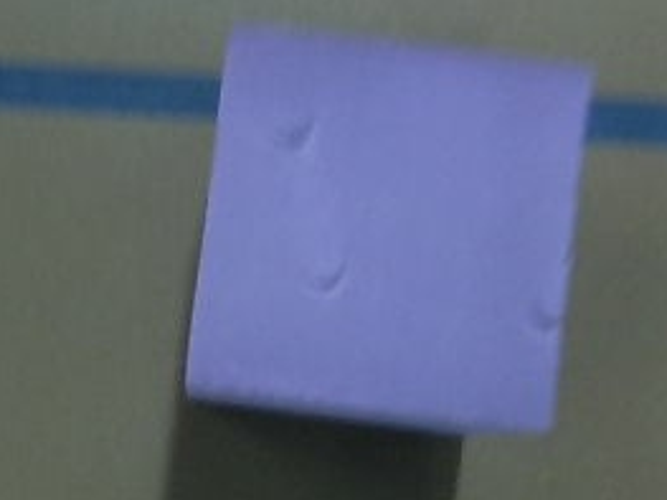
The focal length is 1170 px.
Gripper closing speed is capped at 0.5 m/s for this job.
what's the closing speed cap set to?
The closing speed cap is 0.5 m/s.
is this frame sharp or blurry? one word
Blurry
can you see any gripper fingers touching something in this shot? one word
No
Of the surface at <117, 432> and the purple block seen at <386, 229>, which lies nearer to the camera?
The purple block seen at <386, 229>.
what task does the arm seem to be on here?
Unclear, maybe handling a block
